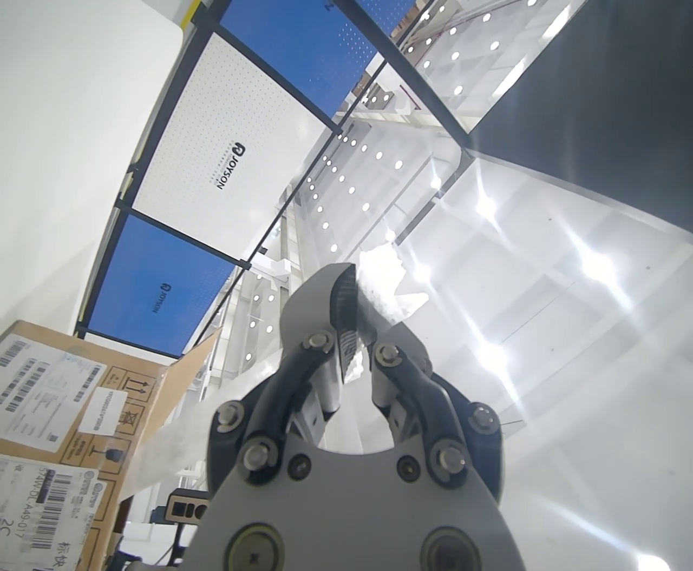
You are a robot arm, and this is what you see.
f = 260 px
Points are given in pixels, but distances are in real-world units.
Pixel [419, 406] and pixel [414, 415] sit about 3 mm from each other.
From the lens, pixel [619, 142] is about 268 mm away.
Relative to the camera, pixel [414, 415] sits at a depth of 70 mm.
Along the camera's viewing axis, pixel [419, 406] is 71 mm out.
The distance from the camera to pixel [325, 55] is 1720 mm.
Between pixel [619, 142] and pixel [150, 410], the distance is 614 mm.
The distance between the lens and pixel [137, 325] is 2602 mm.
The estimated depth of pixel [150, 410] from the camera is 277 mm.
